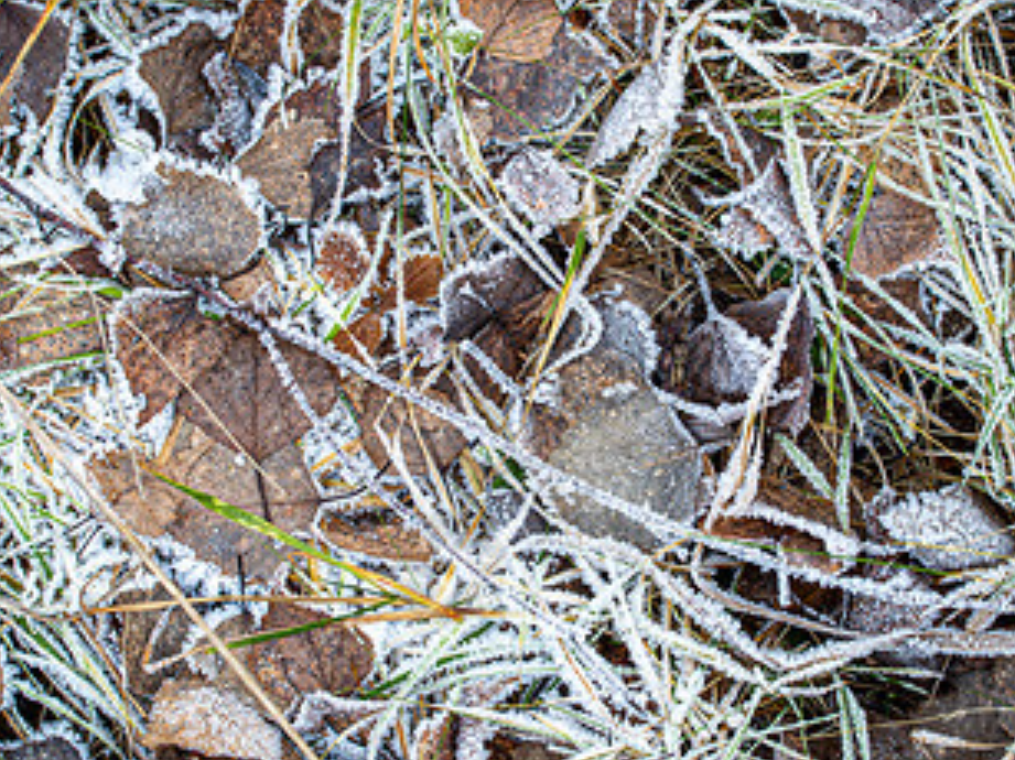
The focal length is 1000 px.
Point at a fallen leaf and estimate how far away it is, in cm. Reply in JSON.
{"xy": [219, 375], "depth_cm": 25.5}
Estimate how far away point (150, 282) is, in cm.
26.1
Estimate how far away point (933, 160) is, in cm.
27.3
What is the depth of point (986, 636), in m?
0.263
